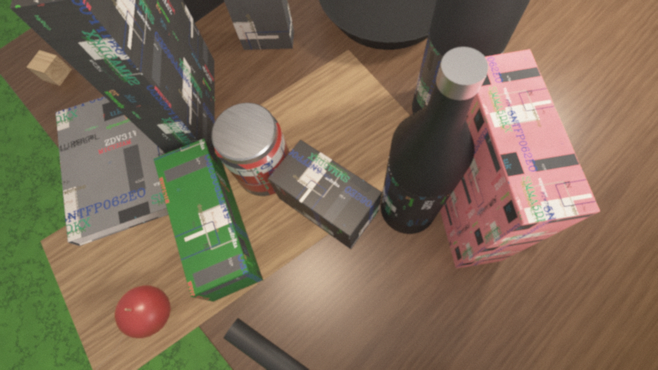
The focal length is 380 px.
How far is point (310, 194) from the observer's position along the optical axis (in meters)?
0.464

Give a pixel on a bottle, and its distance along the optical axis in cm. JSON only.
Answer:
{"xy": [433, 146], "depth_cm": 31.4}

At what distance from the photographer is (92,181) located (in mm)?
551

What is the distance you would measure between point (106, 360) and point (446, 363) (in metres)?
0.423

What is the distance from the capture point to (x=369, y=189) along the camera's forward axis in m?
0.461

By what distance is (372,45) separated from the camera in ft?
2.020

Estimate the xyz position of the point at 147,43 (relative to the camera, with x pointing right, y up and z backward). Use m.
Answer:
(-0.189, 0.148, -0.402)

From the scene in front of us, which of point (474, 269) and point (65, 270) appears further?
point (65, 270)

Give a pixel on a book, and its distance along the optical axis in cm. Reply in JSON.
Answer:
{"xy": [106, 172], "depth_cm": 55.6}

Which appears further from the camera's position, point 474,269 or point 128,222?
point 128,222

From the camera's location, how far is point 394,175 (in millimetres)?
377

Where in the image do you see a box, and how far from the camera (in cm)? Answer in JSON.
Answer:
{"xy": [206, 222], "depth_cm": 46.3}

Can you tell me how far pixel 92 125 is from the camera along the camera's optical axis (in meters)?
0.586

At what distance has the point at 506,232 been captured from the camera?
0.326 meters

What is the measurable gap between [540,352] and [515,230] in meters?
0.238

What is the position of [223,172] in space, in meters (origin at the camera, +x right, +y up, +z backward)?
(-0.150, 0.018, -0.547)

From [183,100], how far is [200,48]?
138mm

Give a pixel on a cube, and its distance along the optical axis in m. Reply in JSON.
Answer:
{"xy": [49, 67], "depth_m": 0.623}

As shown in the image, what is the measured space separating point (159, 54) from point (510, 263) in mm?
492

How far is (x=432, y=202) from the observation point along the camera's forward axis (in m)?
0.391

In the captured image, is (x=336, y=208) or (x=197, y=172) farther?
(x=197, y=172)
